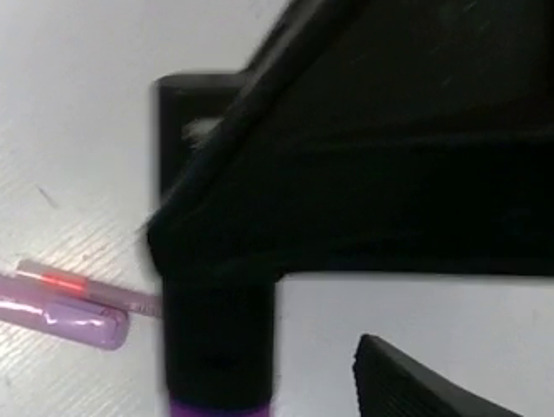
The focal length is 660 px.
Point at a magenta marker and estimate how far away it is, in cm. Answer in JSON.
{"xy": [14, 300], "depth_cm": 36.5}
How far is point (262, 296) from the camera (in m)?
0.140
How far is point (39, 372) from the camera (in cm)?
37.6
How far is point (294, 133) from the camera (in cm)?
11.4
